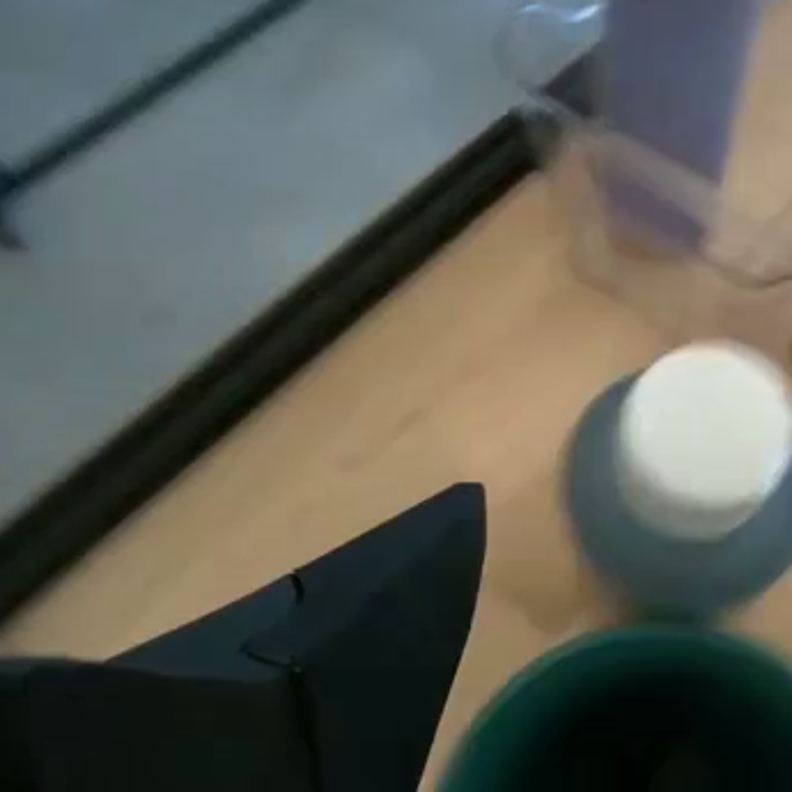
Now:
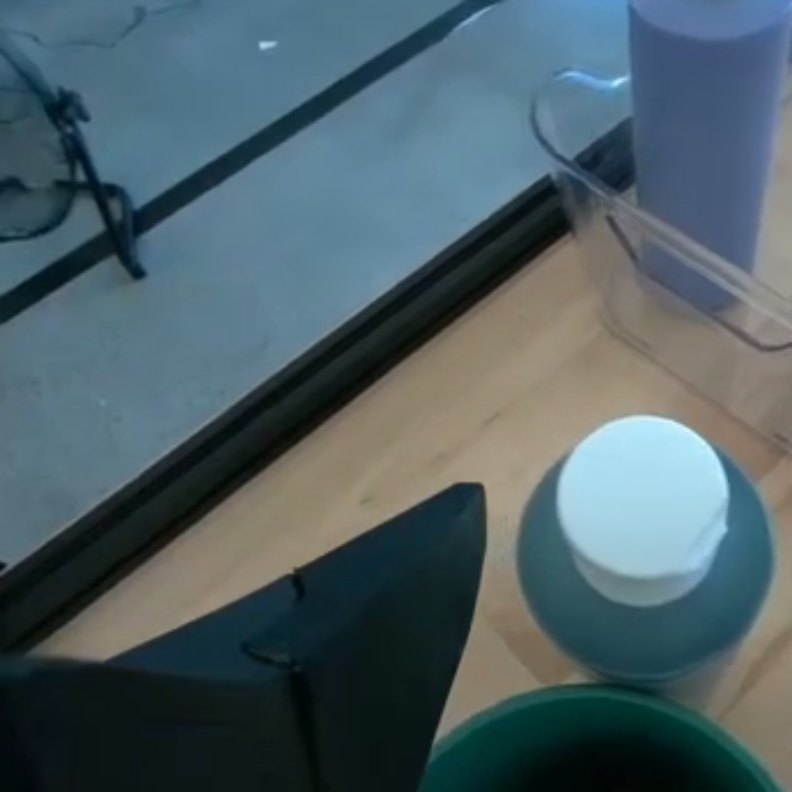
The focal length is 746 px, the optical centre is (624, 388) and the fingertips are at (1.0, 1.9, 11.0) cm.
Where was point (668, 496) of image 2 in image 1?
[733, 428]
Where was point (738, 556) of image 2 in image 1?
[786, 485]
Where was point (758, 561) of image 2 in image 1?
out of view
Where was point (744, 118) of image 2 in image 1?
[722, 47]
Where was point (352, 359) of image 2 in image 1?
[313, 316]
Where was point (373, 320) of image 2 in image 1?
[329, 275]
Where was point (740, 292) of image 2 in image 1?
[728, 229]
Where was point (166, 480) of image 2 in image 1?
[117, 460]
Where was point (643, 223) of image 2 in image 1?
[623, 158]
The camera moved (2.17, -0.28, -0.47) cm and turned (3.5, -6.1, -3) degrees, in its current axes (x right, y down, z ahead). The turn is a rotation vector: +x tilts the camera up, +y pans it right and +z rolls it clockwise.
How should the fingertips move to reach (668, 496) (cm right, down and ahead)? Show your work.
In image 1: (733, 428)
Lens distortion: small
Corrected for the turn = (733, 428) rotated by (-3.5, 6.1, 3) degrees = (813, 483)
Disparity in x = 813 − 668 = 145 px
Pixels from centre = 813 − 624 = 189 px
Depth = (focal length × move right − pixels from centre × move ahead) ÷ disparity = (746 × 2.17 − 189 × (-0.47)) ÷ 145 = (1618.82 − (-88.83)) ÷ 145 = 1707.65 ÷ 145 = 11.8 cm
Right of the camera = (x − centre x) × depth ÷ focal length = (668 − 624) × 11.8 ÷ 746 = 0.7 cm
Down from the camera = (y − centre y) × depth ÷ focal length = (496 − 388) × 11.8 ÷ 746 = 1.7 cm
From the fingertips = (right, down, depth) − fingertips = (0.7, 1.7, 11.8) − (1.0, 1.9, 11.0) = (-0.3, -0.2, 0.8) cm
Between the fingers? maybe
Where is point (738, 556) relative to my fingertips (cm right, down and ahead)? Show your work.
In image 1: (786, 485)
Lens distortion: small
Corrected for the turn = (786, 485) rotated by (-3.5, 6.1, 3) degrees = (867, 546)
Disparity in x = 867 − 738 = 129 px
Pixels from centre = 867 − 624 = 243 px
Depth = (focal length × move right − pixels from centre × move ahead) ÷ disparity = (746 × 2.17 − 243 × (-0.47)) ÷ 129 = (1618.82 − (-114.21)) ÷ 129 = 1733.03 ÷ 129 = 13.4 cm
Right of the camera = (x − centre x) × depth ÷ focal length = (738 − 624) × 13.4 ÷ 746 = 2.0 cm
Down from the camera = (y − centre y) × depth ÷ focal length = (556 − 388) × 13.4 ÷ 746 = 3.0 cm
From the fingertips = (right, down, depth) − fingertips = (2.0, 3.0, 13.4) − (1.0, 1.9, 11.0) = (1.0, 1.1, 2.4) cm
Between the fingers? no
